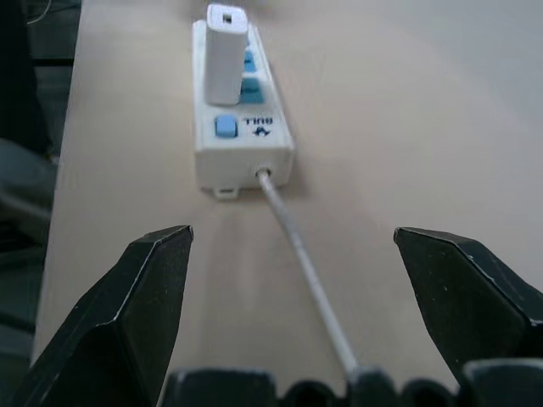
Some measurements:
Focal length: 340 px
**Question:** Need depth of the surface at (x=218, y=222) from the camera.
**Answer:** 19.5 centimeters

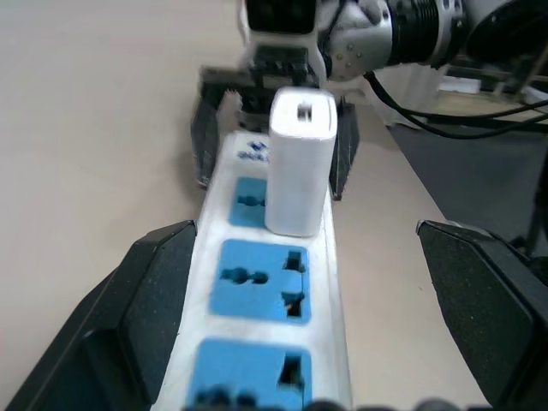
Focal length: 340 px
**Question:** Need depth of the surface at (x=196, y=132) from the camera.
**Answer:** 20.2 centimeters

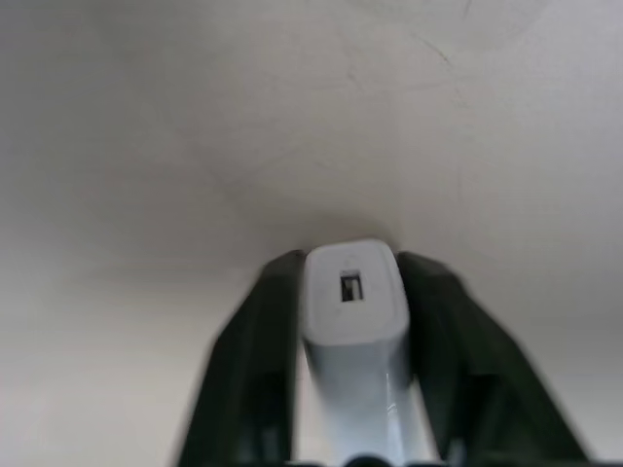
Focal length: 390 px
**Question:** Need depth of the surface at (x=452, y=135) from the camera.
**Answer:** 8.4 centimeters

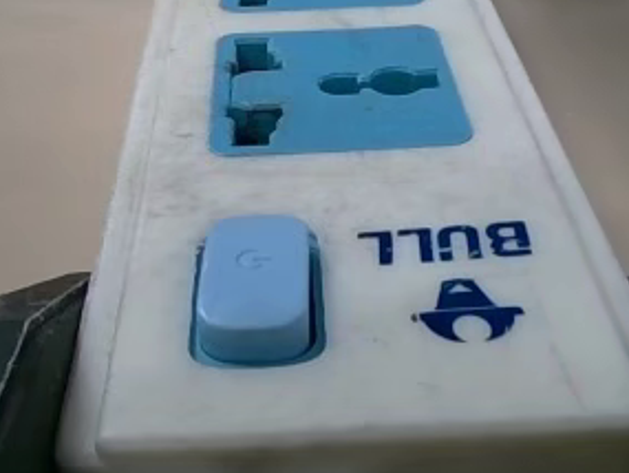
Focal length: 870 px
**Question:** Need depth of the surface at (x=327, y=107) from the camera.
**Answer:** 10.9 centimeters

